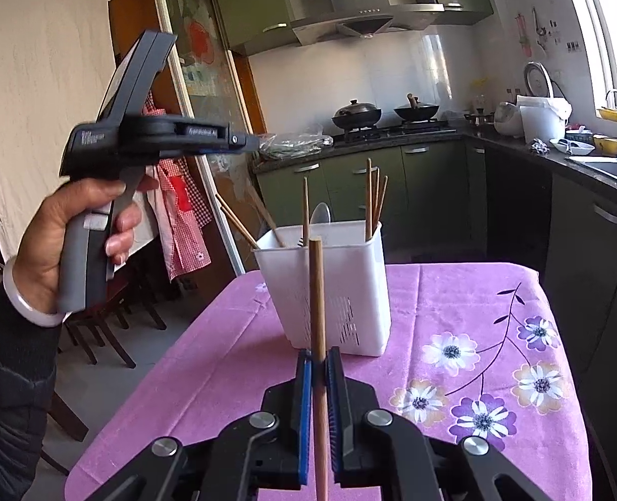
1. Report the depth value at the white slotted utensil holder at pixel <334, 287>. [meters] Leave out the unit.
0.333
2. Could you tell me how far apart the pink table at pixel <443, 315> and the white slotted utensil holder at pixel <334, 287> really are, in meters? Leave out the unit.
0.179
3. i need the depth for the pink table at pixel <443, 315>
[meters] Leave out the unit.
0.398
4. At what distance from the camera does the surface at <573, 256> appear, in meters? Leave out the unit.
0.736
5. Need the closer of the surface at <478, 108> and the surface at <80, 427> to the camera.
surface at <80, 427>
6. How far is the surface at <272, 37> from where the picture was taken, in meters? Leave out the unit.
1.673
